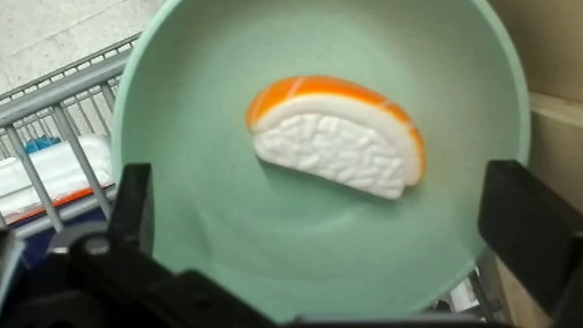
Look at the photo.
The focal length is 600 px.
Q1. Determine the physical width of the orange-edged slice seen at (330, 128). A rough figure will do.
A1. The breadth of the orange-edged slice seen at (330, 128) is about 3cm.

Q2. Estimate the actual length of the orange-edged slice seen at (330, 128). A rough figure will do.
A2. The longest measurement of the orange-edged slice seen at (330, 128) is around 6cm.

